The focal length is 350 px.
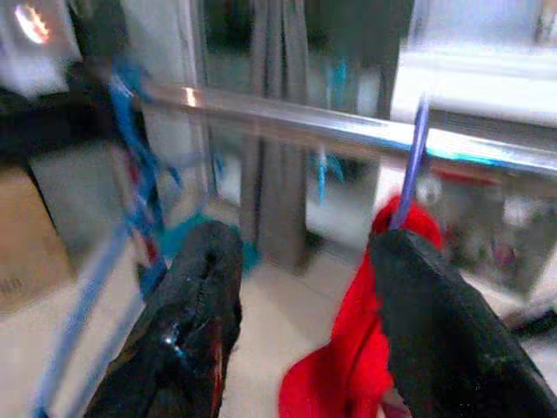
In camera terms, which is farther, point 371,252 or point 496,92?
point 496,92

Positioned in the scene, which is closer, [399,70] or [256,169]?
[399,70]

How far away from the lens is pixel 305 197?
108.0 centimetres

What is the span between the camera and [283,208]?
3.590ft

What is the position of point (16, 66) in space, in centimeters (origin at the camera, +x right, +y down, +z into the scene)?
(-70.8, -36.8, 93.3)

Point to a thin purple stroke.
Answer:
(409,170)

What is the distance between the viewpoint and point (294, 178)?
103.4cm

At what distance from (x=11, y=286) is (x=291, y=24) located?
112.6 centimetres

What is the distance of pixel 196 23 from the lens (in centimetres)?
127.8

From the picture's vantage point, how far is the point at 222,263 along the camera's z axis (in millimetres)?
78

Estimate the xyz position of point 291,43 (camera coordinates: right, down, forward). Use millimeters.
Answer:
(27, -409, 891)

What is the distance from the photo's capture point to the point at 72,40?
100.7 centimetres

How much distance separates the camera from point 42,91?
99.3cm

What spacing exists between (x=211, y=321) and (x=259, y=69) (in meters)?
0.966

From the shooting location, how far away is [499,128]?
50.7cm

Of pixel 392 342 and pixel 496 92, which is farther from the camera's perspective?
pixel 496 92

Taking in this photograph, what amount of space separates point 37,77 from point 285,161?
731 mm

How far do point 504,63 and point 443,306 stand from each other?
1.668ft
